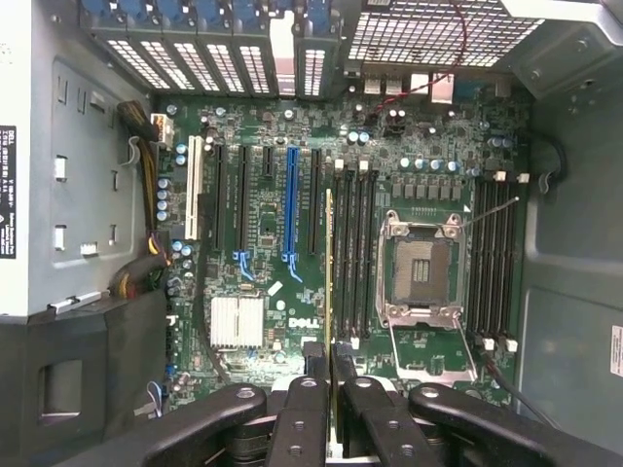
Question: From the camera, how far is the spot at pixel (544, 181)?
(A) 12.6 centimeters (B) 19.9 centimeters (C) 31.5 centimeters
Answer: C

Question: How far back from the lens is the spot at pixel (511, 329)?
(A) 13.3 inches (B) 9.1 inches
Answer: A

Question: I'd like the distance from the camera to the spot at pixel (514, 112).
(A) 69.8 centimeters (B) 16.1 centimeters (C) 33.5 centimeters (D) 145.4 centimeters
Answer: C

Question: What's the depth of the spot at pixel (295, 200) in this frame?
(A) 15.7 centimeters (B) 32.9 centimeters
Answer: B

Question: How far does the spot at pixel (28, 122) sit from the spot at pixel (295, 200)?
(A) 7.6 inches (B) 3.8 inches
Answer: A

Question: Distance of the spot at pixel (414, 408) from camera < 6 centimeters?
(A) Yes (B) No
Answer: B

